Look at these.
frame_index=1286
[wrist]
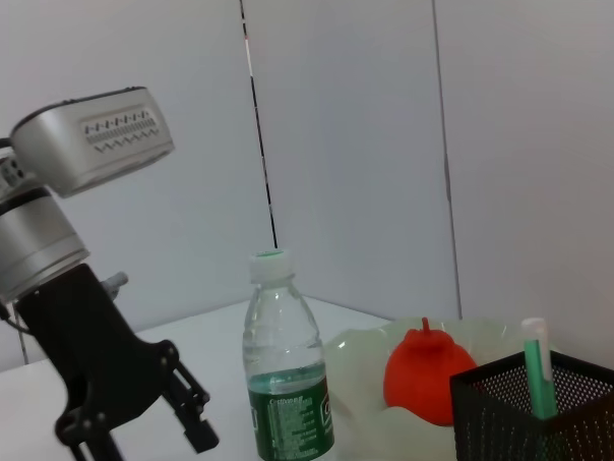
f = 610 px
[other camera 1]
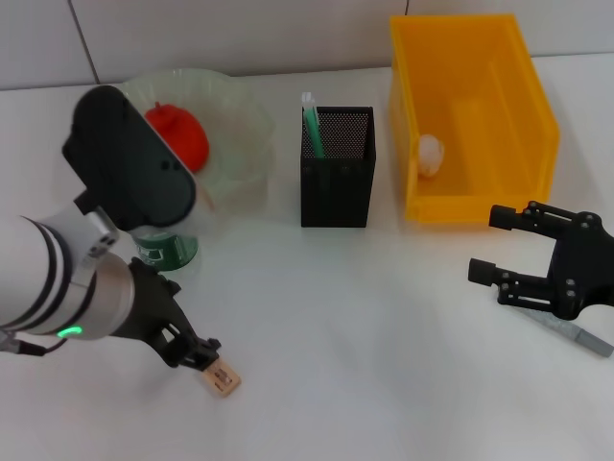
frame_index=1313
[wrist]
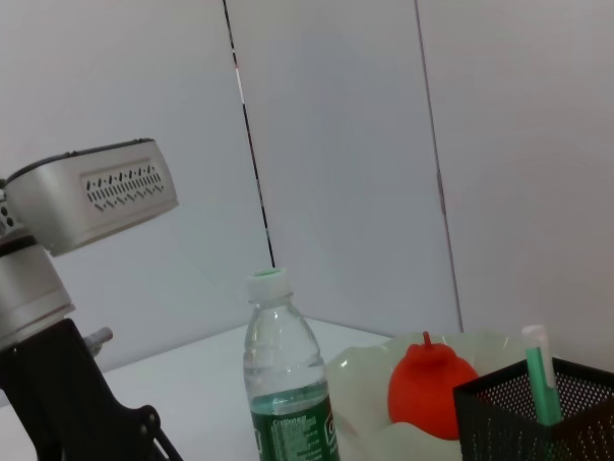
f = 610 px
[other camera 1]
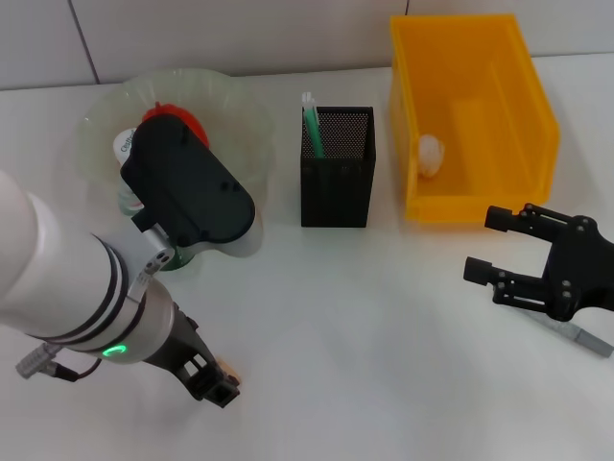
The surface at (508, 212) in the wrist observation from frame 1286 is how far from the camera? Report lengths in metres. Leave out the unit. 0.611
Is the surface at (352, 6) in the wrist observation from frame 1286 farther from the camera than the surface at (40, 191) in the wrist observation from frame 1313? yes
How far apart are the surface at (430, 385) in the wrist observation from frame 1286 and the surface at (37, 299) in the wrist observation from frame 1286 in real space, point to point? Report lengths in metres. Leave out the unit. 0.317
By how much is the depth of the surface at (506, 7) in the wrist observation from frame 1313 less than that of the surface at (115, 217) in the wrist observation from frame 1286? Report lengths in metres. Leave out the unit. 0.345
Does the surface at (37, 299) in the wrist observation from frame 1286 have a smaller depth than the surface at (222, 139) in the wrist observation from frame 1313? yes
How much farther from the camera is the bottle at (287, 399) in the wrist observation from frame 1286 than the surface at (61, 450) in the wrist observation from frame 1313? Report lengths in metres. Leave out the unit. 0.096
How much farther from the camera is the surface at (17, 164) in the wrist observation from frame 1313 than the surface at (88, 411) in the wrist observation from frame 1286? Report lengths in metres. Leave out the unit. 0.494
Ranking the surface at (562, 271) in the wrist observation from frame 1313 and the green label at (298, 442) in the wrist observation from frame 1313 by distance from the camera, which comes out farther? surface at (562, 271) in the wrist observation from frame 1313
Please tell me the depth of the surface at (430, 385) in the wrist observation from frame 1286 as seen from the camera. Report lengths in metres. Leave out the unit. 0.514
